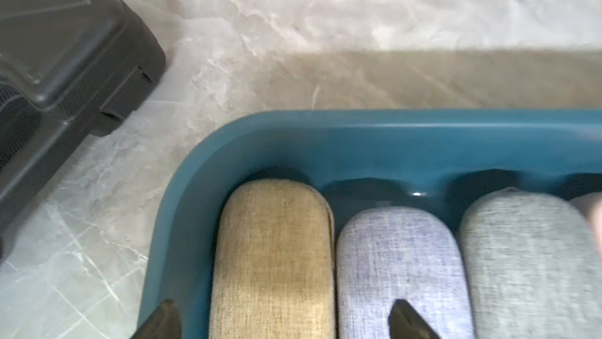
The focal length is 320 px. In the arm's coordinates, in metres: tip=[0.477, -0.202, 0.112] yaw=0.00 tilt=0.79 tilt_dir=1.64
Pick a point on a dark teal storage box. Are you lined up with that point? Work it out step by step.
Dark teal storage box: at (430, 160)
Going straight down, the gripper lands at: (291, 294)
Offset right in the picture ≈ 0.071 m
Offset up in the picture ≈ 0.058 m
Picture right, in the arm's axes = (cos(yaw), sin(yaw)) = (cos(0.00), sin(0.00)) = (1.000, 0.000)
Picture up, in the arm's axes = (-sin(yaw), cos(yaw)) = (0.000, 1.000)
Move = offset right × picture right + offset up × picture up = 0.071 × (1.000, 0.000) + 0.058 × (0.000, 1.000) = (0.071, 0.058) m
Target = tip + move = (0.477, -0.202) + (0.071, 0.058) = (0.548, -0.144) m
Distance to move = √(0.071² + 0.058²) = 0.092 m
Lined up (within 0.02 m)? 0.092 ≥ 0.02, so no
